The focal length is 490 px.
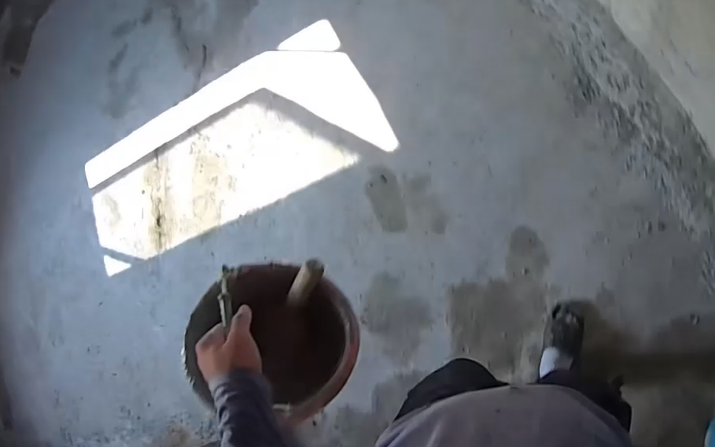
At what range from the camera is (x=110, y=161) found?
221.9 cm

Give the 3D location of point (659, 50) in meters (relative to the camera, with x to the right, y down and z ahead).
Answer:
(0.935, -0.503, 1.214)

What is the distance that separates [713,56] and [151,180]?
223.7 centimetres

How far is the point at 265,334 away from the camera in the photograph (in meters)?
0.870

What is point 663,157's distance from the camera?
4.432ft

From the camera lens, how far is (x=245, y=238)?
1879 mm

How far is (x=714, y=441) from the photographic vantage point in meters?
1.075

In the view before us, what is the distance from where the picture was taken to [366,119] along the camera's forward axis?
1755 mm

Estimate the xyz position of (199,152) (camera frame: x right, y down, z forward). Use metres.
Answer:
(-0.704, -0.304, 2.067)

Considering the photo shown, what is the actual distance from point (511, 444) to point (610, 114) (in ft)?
4.629

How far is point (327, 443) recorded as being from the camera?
1.631 m

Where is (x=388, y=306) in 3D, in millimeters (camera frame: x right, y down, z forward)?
(105, 283, 1642)

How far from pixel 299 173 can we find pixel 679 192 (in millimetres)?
1384

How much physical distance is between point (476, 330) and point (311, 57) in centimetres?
125.6

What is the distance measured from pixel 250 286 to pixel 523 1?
57.55 inches

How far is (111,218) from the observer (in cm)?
221.8

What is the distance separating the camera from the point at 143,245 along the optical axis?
2105mm
